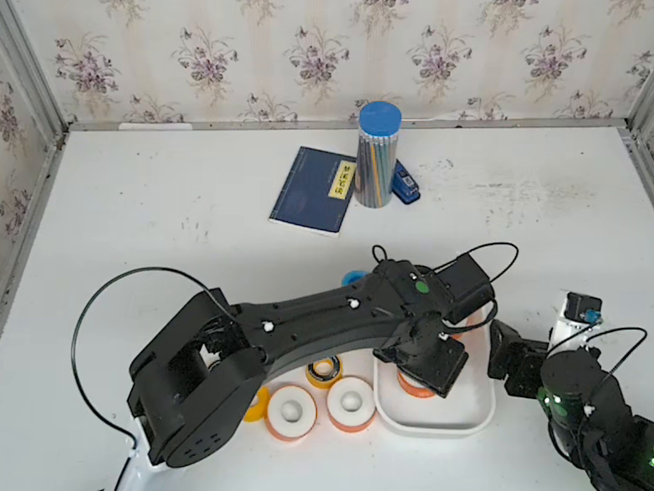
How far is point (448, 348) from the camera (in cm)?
77.1
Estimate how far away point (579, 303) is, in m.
0.693
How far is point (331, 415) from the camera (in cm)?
85.0
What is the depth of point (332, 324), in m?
0.551
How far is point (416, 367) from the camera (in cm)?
75.4
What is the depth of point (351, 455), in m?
0.835
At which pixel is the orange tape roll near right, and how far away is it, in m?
(351, 398), 0.874 m
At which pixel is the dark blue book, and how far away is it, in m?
(315, 195), 1.112 m
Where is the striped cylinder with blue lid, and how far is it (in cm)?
(377, 157), 100.3 cm
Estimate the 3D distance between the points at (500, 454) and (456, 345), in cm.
20.3
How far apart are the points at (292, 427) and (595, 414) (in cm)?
40.5
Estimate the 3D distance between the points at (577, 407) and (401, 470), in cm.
31.3
